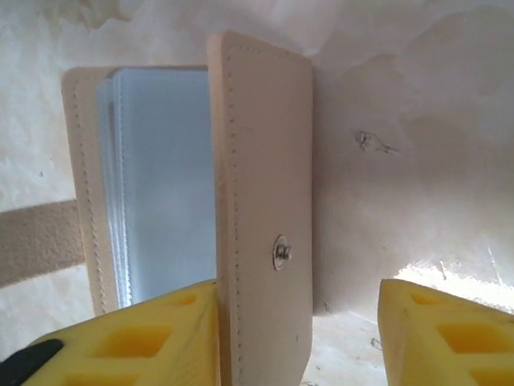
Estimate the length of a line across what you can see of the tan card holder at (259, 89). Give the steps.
Actual size: about 7.5 cm
Opposite edges: (77, 209), (311, 209)
Size in the image = 311 - 77 = 234 px
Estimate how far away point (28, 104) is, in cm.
25.3
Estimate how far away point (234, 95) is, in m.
0.084
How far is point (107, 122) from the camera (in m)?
0.119
